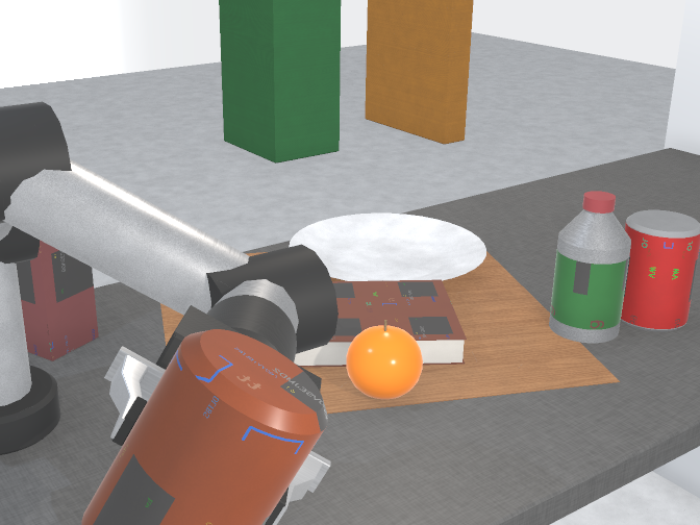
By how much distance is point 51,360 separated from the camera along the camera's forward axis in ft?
2.931

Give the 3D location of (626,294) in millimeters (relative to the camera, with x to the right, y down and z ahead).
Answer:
(286, 33, 980)

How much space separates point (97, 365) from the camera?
88.9cm

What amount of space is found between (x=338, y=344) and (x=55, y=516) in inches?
12.31

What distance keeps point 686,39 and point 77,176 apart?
1.250 meters

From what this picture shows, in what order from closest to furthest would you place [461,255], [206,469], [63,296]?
1. [206,469]
2. [63,296]
3. [461,255]

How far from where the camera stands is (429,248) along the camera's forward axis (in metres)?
1.173

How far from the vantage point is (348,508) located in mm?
694

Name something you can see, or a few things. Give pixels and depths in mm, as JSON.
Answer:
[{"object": "bottle", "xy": [591, 273], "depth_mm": 922}, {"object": "can", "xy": [660, 269], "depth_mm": 948}, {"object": "plate", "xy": [392, 247], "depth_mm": 1175}]

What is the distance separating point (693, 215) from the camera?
4.323ft

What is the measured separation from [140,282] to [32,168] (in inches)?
4.04

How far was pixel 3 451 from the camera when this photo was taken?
0.742m

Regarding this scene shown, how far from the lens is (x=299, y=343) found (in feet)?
2.131

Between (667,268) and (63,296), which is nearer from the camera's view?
(63,296)

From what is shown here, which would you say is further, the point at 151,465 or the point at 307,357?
the point at 307,357

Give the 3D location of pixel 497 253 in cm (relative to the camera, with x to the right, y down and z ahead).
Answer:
(18.3, -1.1, 117.3)

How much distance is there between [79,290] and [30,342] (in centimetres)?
7.0

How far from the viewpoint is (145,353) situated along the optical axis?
91.2 centimetres
